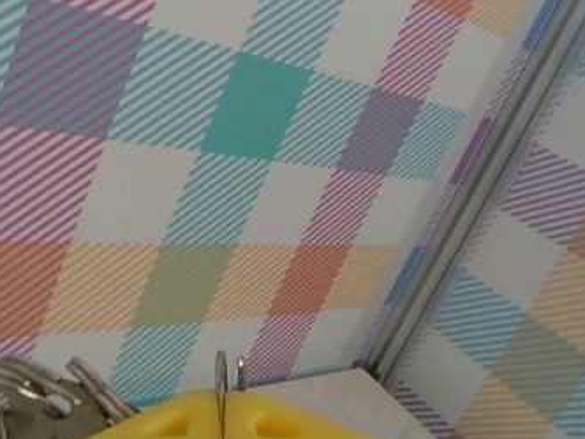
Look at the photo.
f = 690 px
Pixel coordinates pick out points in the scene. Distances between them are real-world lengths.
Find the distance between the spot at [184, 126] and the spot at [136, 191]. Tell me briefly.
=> ~6.3 centimeters
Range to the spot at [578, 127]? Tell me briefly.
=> Roughly 80.7 centimeters.
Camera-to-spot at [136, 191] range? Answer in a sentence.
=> Its depth is about 53.5 centimeters.
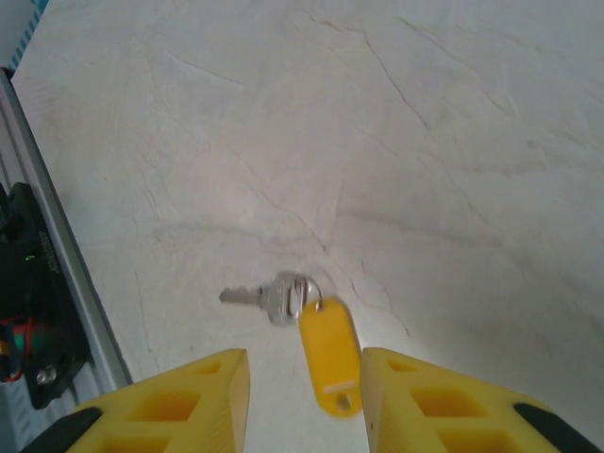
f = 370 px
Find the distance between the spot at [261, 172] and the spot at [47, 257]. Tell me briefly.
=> ~20.7 centimeters
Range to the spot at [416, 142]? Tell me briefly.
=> Roughly 15.2 centimeters.
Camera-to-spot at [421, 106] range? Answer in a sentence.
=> Its depth is about 15.3 centimeters.
